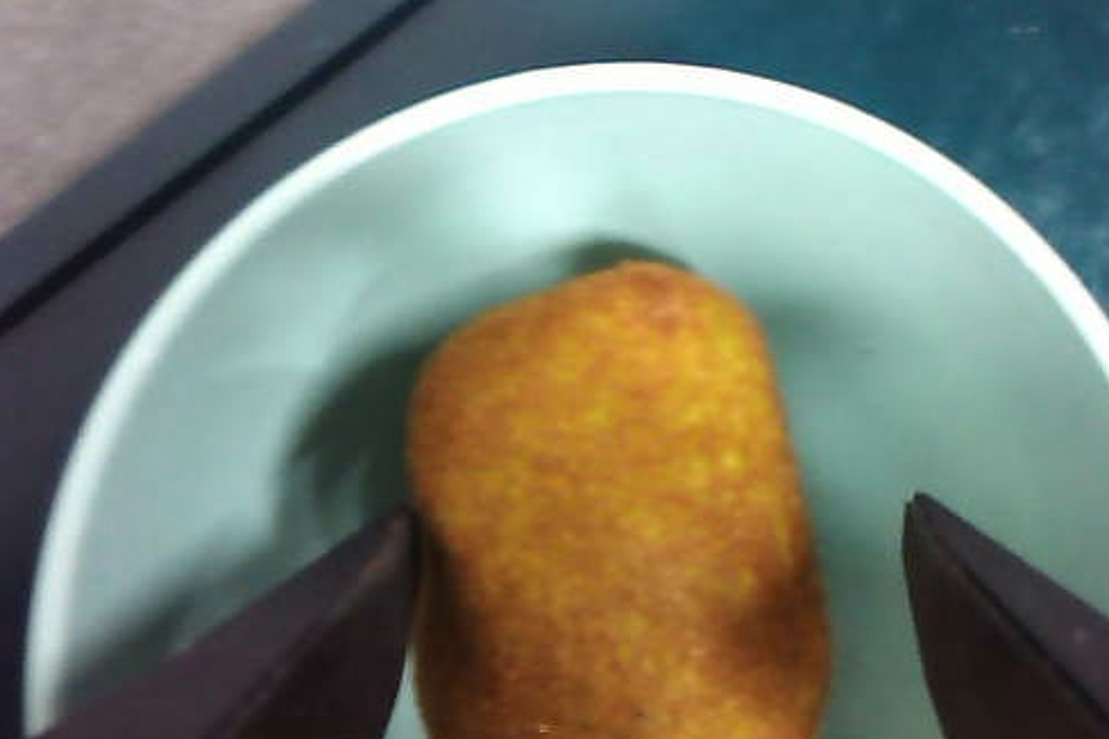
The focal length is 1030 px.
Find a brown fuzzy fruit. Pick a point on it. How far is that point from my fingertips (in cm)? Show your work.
Where the fingertips would meet: at (674, 529), depth: about 12.3 cm
Brown fuzzy fruit: at (615, 531), depth: about 11.7 cm
Ahead = object depth - fingertip depth = 11.7 - 12.3 = -0.6 cm
Right of the fingertips: about -0.7 cm
Down from the fingertips: about -0.1 cm
Straight-line distance = sqrt(ahead^2 + right^2 + down^2) = sqrt((-0.6)^2 + (-0.7)^2 + (-0.1)^2) = 0.9 cm
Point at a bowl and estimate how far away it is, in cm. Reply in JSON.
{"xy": [672, 82], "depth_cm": 12.5}
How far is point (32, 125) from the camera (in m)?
0.168
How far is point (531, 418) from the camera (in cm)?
12.1
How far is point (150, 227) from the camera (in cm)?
16.4
